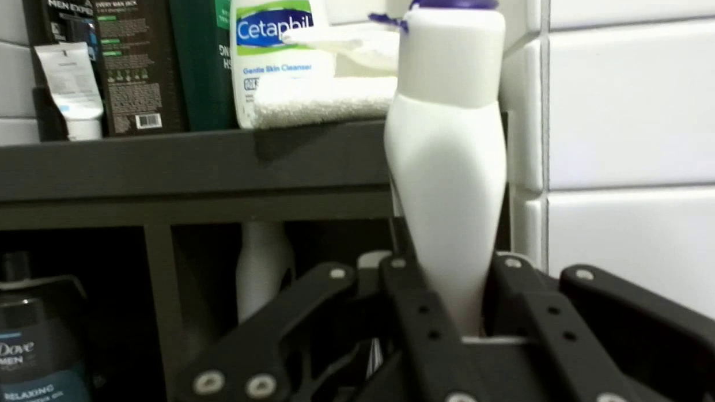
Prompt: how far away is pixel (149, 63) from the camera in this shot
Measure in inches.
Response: The camera is 15.7 in from pixel (149, 63).

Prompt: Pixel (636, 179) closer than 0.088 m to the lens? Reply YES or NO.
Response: NO

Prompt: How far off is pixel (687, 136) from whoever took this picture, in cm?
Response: Looks like 20.1 cm.

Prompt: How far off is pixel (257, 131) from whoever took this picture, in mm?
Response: Its depth is about 255 mm.

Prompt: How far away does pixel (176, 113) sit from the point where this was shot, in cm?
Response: Roughly 40.6 cm from the viewpoint.

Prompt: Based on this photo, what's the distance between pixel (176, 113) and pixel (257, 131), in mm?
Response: I'd say 193 mm.

